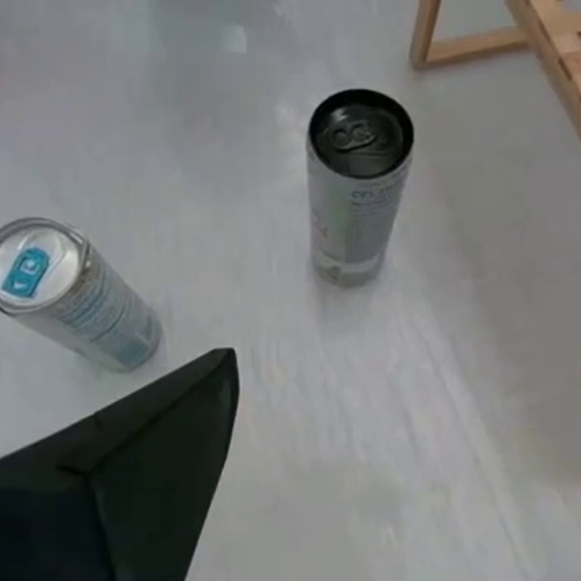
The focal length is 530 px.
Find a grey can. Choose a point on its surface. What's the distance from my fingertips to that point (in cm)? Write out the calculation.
Where the fingertips would meet: pixel (416, 382), depth ≈ 10.9 cm
Grey can: pixel (47, 281), depth ≈ 25.7 cm
Ahead = object depth - fingertip depth = 25.7 - 10.9 = 14.8 cm
Right of the fingertips ≈ -16.7 cm
Down from the fingertips ≈ -2.4 cm
Total distance = √(ahead² + right² + down²) = √(14.8² + (-16.7)² + (-2.4)²) = 22.4 cm
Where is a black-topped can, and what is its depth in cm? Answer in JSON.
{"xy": [361, 129], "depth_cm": 27.6}
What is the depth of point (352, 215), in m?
0.300
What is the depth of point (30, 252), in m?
0.260
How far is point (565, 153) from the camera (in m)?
0.466
